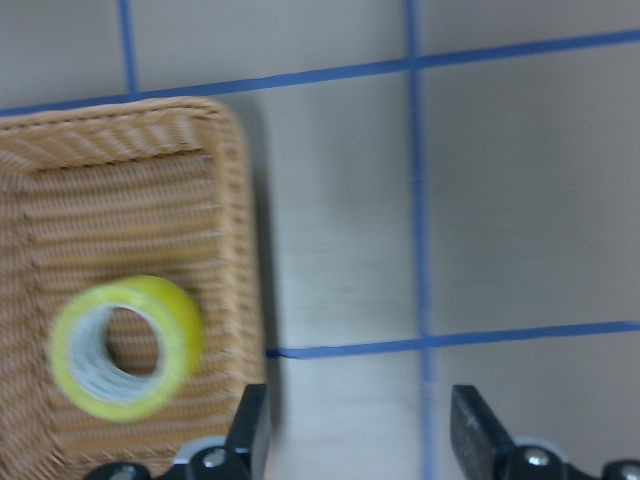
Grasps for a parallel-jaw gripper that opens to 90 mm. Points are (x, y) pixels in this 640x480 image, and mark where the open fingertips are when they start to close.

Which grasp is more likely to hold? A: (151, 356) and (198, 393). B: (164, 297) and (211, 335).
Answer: A

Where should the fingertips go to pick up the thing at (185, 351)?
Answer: [[92, 277], [142, 350]]

